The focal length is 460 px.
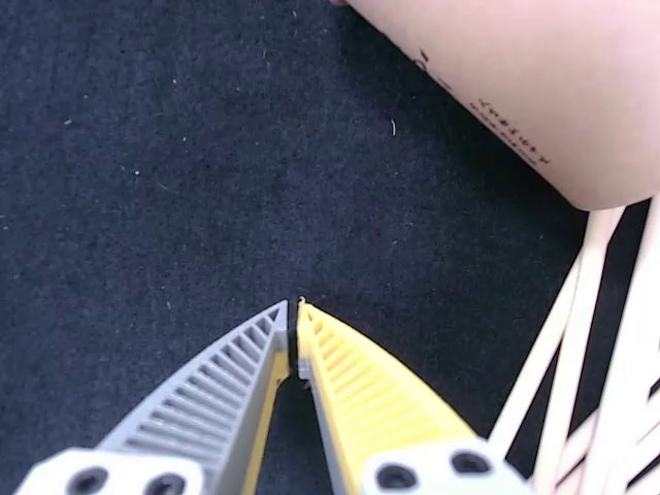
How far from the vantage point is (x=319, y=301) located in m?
0.15

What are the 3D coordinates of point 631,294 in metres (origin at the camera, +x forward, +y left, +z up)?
(0.145, -0.094, -0.015)

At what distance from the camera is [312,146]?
0.16 meters

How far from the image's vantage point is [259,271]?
15.8cm

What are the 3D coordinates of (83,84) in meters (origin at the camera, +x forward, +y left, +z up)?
(0.171, 0.090, 0.059)

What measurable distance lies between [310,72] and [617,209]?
113mm

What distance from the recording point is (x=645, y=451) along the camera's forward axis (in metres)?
0.14

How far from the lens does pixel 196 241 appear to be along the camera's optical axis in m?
0.16

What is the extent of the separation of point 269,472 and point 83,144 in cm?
13.1

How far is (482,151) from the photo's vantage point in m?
0.16

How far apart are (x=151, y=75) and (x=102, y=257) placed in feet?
0.22

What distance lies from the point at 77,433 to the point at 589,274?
0.17 meters

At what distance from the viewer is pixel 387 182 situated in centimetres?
16.1

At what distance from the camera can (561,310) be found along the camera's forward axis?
0.15 meters

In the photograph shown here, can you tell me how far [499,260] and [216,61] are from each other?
12.2 centimetres

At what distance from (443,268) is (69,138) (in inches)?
5.50

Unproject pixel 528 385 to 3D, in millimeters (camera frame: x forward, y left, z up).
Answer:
(146, -62, -43)

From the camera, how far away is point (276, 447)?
0.15 m
